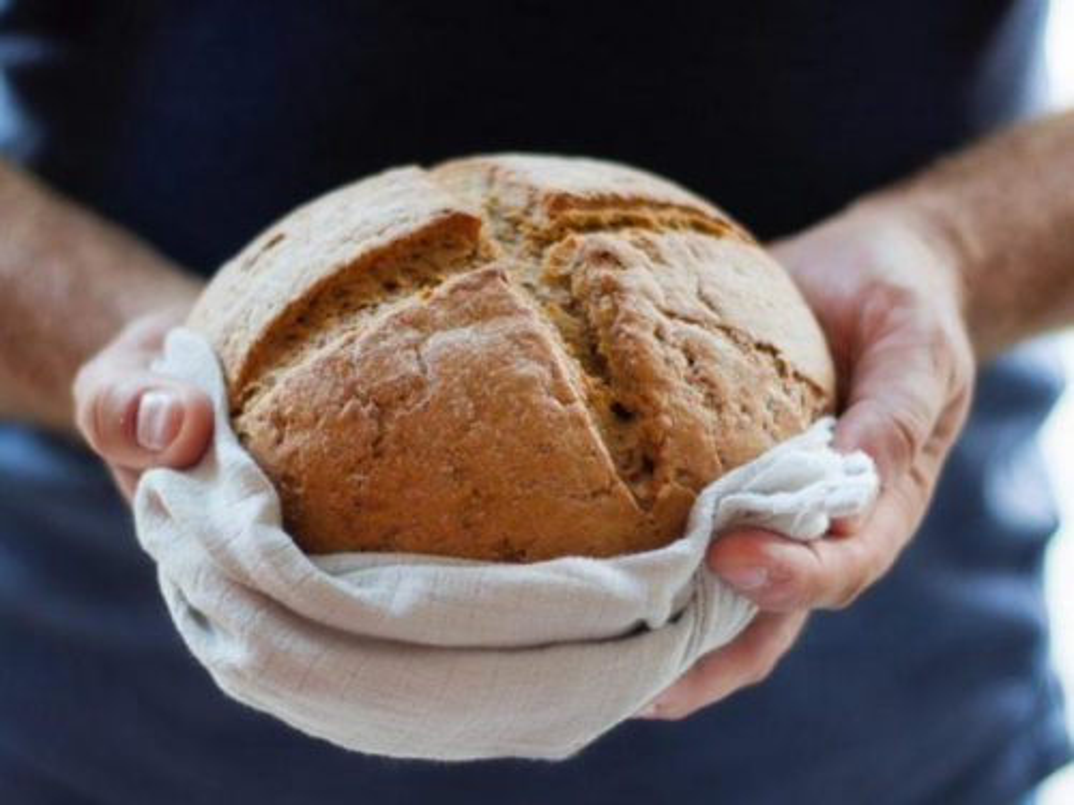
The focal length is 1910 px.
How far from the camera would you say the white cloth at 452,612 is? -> Around 24.3 in
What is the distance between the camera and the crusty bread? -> Around 25.0 in
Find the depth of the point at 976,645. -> Around 36.7 in
